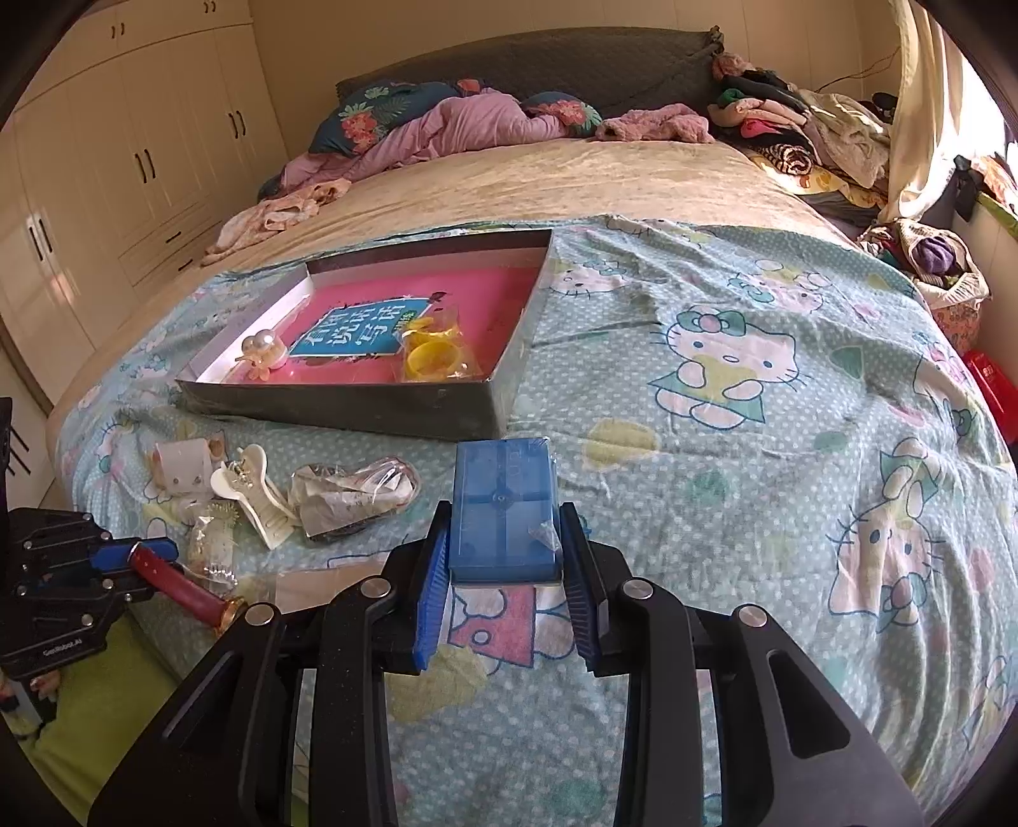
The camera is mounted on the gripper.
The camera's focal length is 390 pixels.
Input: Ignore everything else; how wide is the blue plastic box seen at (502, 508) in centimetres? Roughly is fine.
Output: 3
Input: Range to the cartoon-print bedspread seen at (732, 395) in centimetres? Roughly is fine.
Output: 19
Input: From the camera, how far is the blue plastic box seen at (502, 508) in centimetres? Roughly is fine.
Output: 10
